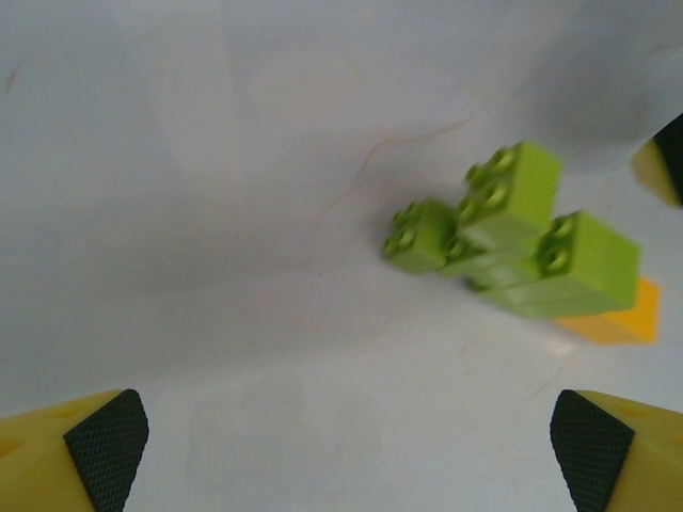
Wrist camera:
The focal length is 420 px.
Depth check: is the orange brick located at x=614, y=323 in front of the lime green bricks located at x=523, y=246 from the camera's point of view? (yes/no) no
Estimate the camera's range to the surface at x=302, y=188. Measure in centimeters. 24.1 cm
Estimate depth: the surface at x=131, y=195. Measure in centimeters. 22.4 cm
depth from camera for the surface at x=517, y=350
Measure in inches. 9.1 in
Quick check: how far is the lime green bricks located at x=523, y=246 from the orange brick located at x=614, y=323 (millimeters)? 80 mm
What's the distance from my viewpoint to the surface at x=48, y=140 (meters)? 0.226 m
